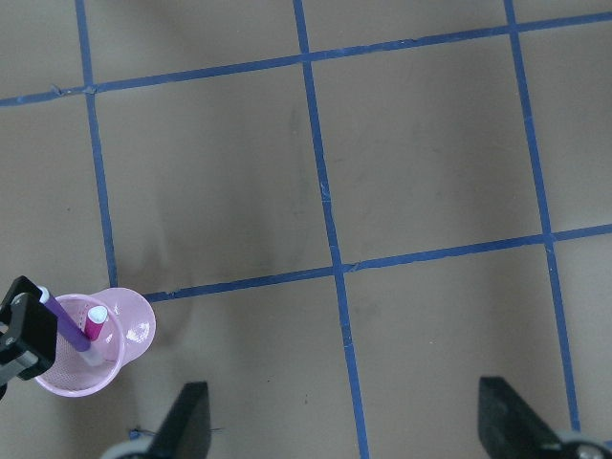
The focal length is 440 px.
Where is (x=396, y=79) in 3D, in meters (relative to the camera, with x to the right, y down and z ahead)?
(0.099, -0.168, 0.500)

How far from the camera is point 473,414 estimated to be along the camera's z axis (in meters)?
0.492

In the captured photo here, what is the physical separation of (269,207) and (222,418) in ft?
0.782

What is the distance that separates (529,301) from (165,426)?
47.4cm

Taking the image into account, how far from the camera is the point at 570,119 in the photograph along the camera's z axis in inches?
19.72

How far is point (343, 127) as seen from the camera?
498 millimetres

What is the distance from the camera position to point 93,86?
49.5cm

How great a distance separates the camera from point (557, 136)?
500 mm

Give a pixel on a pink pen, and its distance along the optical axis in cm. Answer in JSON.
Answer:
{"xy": [94, 324], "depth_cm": 39.9}

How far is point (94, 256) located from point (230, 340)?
177 millimetres

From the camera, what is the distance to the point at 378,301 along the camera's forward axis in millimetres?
494

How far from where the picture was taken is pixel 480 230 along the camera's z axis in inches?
19.56

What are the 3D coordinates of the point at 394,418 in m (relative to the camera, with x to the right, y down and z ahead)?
(0.095, 0.209, 0.491)

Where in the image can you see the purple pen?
[64, 328]

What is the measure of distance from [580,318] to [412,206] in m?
0.226

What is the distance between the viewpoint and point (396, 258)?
1.625ft
